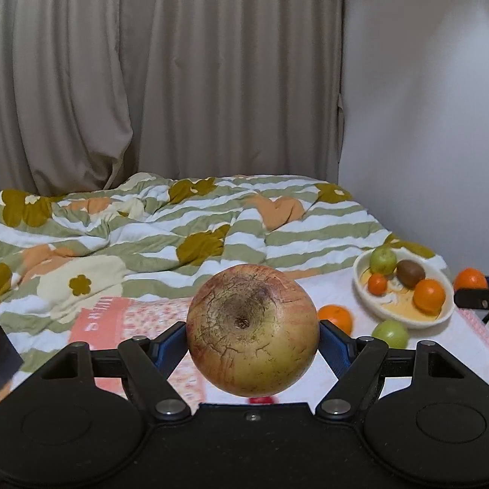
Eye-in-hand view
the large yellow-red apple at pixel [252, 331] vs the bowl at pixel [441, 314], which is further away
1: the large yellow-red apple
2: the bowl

2

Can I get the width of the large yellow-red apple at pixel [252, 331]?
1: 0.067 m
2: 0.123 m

1

